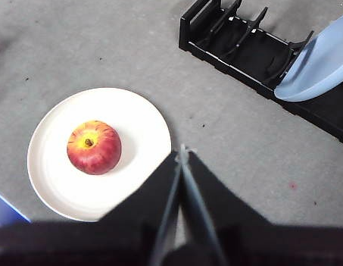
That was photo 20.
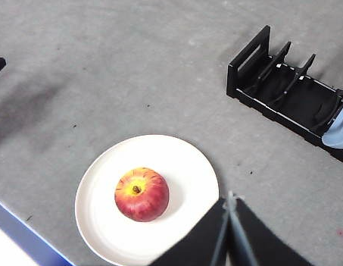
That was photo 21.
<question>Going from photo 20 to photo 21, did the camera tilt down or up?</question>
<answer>up</answer>
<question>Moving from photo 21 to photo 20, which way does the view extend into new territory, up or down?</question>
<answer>down</answer>
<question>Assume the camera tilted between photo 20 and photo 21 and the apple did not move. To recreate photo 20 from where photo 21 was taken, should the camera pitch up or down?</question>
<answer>down</answer>
